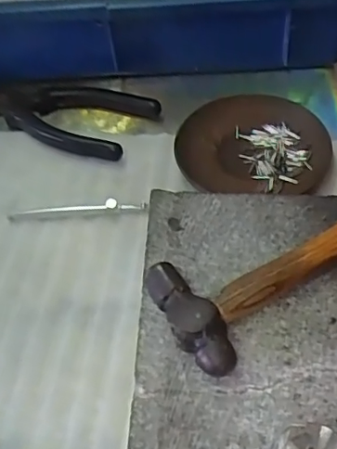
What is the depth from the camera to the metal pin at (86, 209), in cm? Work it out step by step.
Opposite edges: (8, 215), (148, 205)
Real size across the view ≈ 10.0 cm
Size in pixels = √((148 − 8)² + (215 − 205)²) = 140 px
Focal length ≈ 550 px
Depth = focal length × real size / size in pixels = 550 × 10.0 / 140 = 39.3 cm
